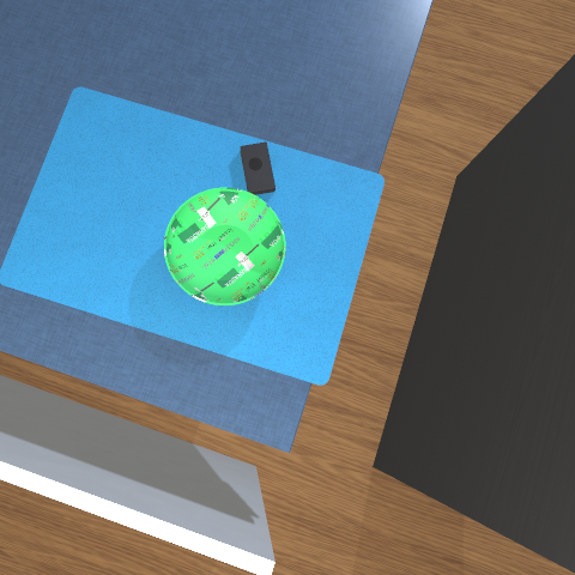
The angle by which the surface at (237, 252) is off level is 0°.
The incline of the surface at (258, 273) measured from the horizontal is 31°.
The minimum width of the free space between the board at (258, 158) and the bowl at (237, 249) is 20 mm.
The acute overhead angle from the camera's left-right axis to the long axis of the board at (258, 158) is 79°.
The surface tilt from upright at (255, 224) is 59°.
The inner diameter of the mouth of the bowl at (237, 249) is 172 mm.
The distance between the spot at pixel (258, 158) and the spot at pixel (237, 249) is 147 mm.
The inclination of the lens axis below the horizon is 78°.
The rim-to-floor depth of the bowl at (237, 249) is 42 mm.
